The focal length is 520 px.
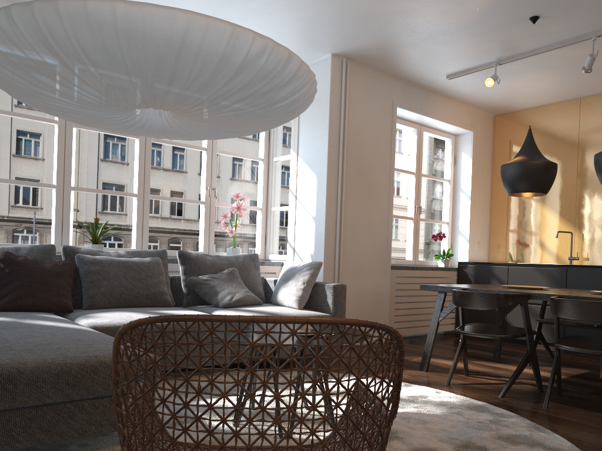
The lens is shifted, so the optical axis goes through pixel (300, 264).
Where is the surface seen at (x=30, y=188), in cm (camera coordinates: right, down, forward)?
(-2708, -764, 5200)

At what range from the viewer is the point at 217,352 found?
1.09m

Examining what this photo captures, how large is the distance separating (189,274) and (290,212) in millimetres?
1412

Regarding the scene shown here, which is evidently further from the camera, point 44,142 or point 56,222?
point 44,142

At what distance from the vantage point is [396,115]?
5.48 metres

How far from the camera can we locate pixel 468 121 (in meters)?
6.33

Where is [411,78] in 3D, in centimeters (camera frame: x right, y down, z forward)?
(116, -196, 546)

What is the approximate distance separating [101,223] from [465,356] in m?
52.3

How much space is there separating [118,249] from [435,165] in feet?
166

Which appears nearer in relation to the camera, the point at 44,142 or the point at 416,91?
the point at 416,91

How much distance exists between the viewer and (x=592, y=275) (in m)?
5.08

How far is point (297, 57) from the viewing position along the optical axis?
2.03m

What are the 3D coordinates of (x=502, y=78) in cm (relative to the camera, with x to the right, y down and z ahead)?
(208, -192, 536)

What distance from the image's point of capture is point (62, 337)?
2.39 metres

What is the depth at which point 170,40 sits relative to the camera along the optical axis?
68.3 inches

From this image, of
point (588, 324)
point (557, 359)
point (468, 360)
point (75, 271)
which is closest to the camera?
point (557, 359)

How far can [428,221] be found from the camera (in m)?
6.29

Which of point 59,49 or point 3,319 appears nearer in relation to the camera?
point 59,49

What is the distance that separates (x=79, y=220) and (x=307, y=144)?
51048 mm

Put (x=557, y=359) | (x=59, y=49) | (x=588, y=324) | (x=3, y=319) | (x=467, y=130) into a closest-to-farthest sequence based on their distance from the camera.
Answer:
(x=59, y=49), (x=3, y=319), (x=557, y=359), (x=588, y=324), (x=467, y=130)

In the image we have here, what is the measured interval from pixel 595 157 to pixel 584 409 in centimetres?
169

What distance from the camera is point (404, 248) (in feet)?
165

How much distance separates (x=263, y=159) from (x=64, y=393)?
3981 millimetres
